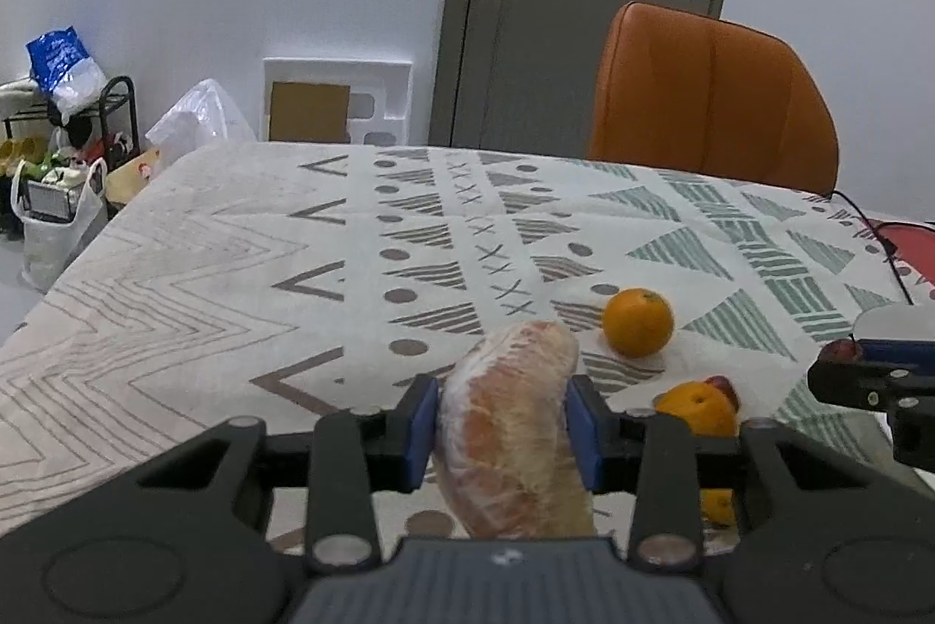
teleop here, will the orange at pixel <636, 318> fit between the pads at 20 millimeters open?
No.
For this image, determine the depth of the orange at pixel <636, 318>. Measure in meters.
0.282 meters.
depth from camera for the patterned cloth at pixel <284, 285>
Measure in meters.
0.295 meters.
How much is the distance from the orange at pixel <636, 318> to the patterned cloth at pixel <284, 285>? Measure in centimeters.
19.4 centimeters.
